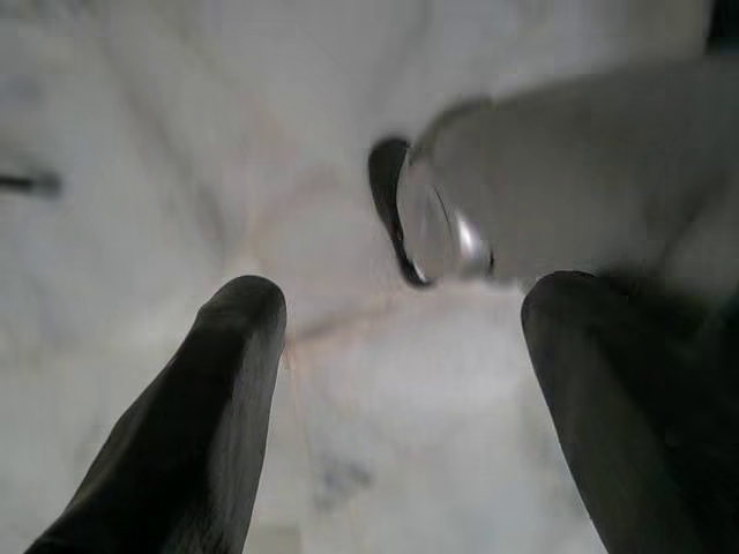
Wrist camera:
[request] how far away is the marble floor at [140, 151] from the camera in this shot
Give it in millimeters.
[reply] 578
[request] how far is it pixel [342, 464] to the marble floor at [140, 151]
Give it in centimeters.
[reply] 52.0
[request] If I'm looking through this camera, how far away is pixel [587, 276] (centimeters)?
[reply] 10.4
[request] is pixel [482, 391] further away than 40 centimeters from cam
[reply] Yes.
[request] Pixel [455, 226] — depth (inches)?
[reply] 8.6
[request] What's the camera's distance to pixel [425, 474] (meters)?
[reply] 0.701
